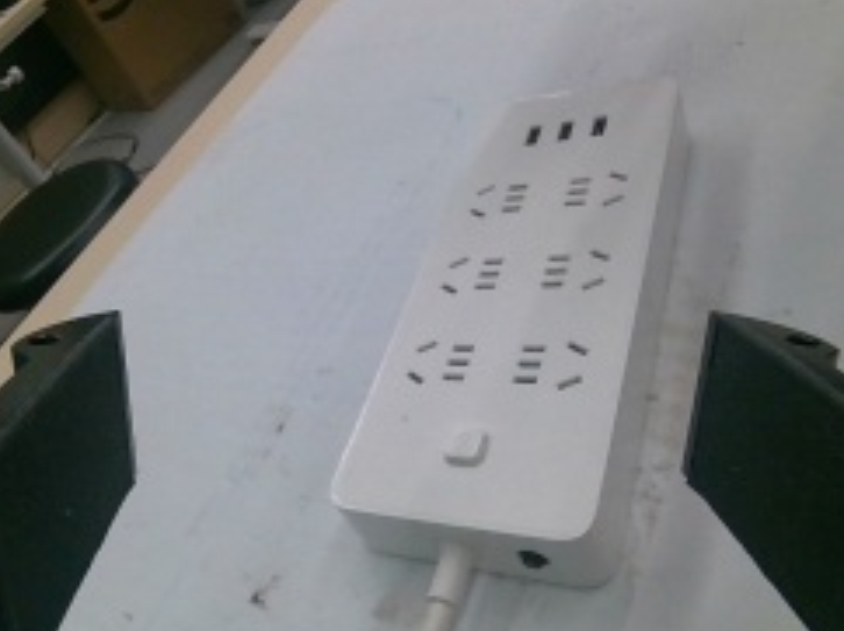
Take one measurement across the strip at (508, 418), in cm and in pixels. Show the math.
Real size ≈ 8.9 cm
Edge pixels: (371, 394), (639, 441)
Apparent size = √((639 − 371)² + (441 − 394)²) = 272 px
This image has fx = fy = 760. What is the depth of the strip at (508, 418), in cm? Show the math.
Depth = focal length × real size ÷ apparent size = 760 × 8.9 ÷ 272 = 24.9 cm
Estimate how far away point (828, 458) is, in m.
0.079
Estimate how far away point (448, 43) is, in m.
0.483
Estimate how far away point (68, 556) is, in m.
0.086
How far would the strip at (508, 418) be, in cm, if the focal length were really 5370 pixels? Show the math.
Depth = focal length × real size ÷ apparent size = 5370 × 8.9 ÷ 272 = 175.7 cm
